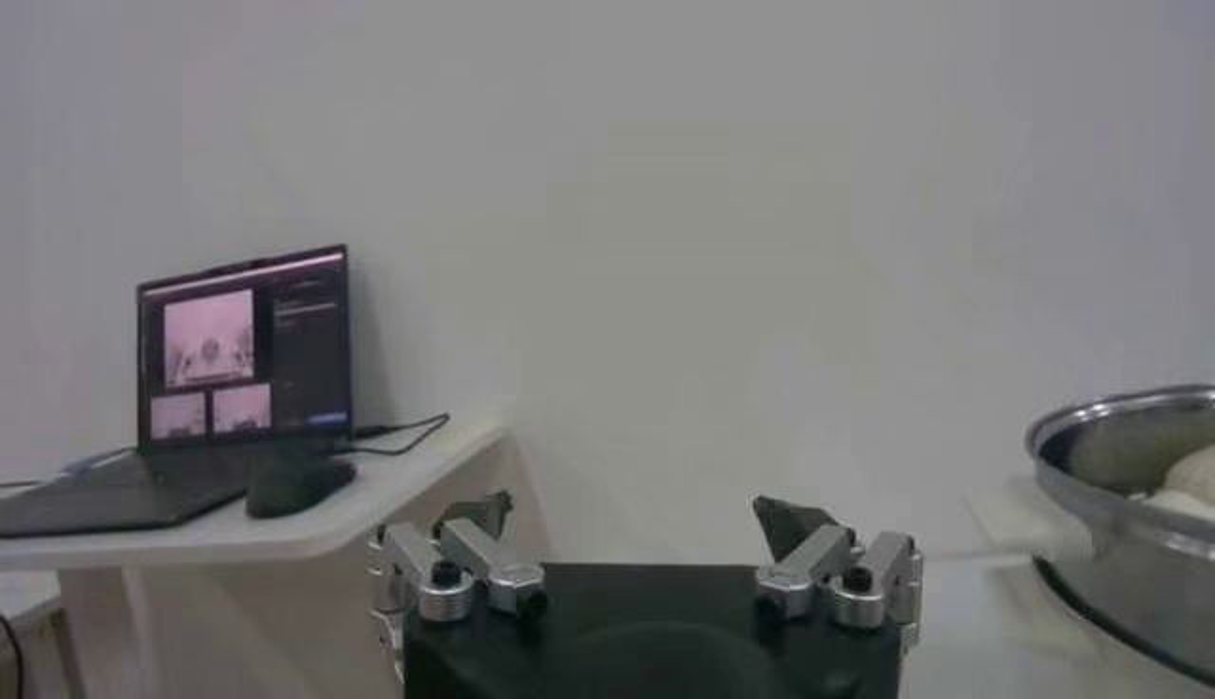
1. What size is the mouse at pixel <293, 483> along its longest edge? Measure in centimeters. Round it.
About 9 cm.
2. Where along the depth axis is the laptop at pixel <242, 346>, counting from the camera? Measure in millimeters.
About 829 mm.
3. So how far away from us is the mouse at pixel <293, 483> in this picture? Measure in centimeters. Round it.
About 54 cm.
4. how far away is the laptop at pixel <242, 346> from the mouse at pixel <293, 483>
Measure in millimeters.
About 381 mm.
